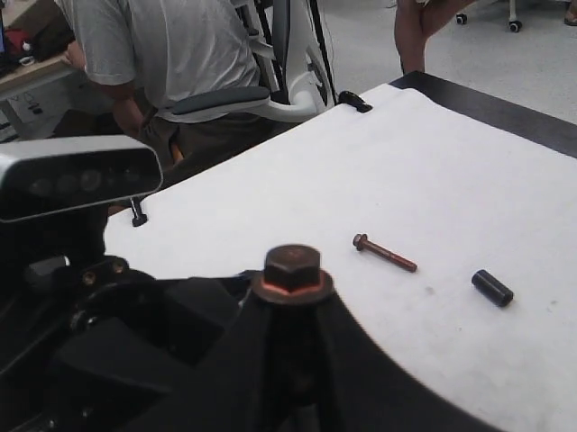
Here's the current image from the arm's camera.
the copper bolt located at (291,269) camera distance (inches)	4.3
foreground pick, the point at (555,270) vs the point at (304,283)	point at (304,283)
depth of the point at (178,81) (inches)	44.8
